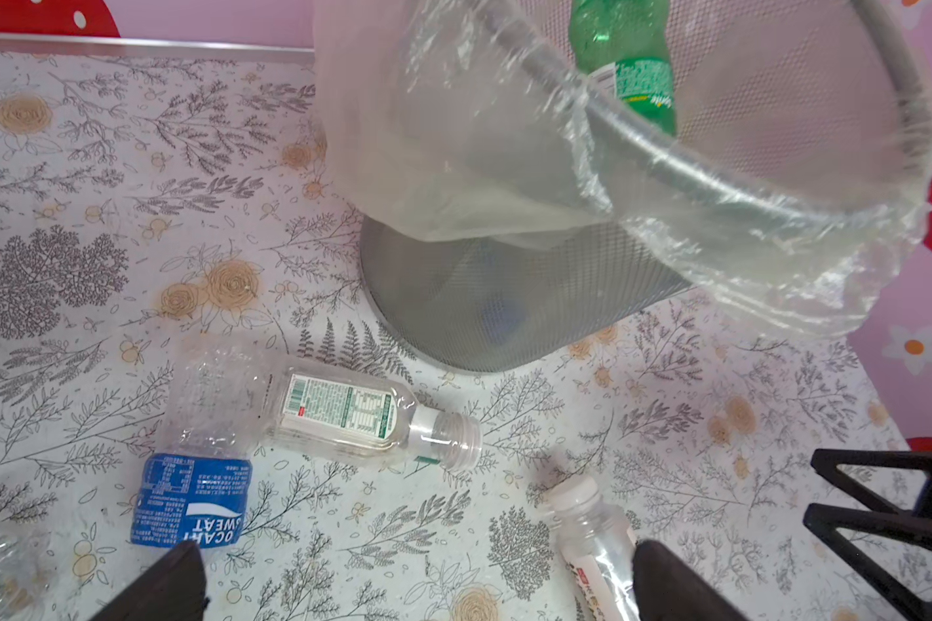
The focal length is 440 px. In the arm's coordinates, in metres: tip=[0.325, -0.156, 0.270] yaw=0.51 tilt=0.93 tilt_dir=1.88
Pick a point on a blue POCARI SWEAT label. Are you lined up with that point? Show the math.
Blue POCARI SWEAT label: at (189, 507)
Spot straight below the gripper: (325, 543)
Gap right in the image: about -0.083 m
Gap up in the image: about 0.020 m
Image right, in the arm's axes = (cos(yaw), sin(yaw)) = (cos(0.51), sin(0.51)) = (0.873, 0.488)
Image up, in the arm's axes = (-sin(yaw), cos(yaw)) = (-0.488, 0.873)
Move = gap right * image right + gap up * image up = -0.083 * (0.873, 0.488) + 0.020 * (-0.488, 0.873) = (-0.082, -0.023) m
Goal = tip + move = (0.325, -0.156) + (-0.082, -0.023) = (0.243, -0.179) m
Length of the move = sqrt((-0.082)^2 + (-0.023)^2) = 0.085 m
Lined up (within 0.02 m)? 0.085 >= 0.02, so no
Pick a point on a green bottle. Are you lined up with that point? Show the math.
Green bottle: at (628, 37)
Spot straight below the gripper: (325, 543)
Gap right in the image: about 0.148 m
Gap up in the image: about 0.270 m
Image right, in the arm's axes = (cos(yaw), sin(yaw)) = (cos(0.51), sin(0.51)) = (0.873, 0.488)
Image up, in the arm's axes = (-sin(yaw), cos(yaw)) = (-0.488, 0.873)
Move = gap right * image right + gap up * image up = 0.148 * (0.873, 0.488) + 0.270 * (-0.488, 0.873) = (-0.003, 0.308) m
Goal = tip + move = (0.325, -0.156) + (-0.003, 0.308) = (0.322, 0.152) m
Length of the move = sqrt((-0.003)^2 + 0.308^2) = 0.308 m
Lined up (within 0.02 m)? 0.308 >= 0.02, so no
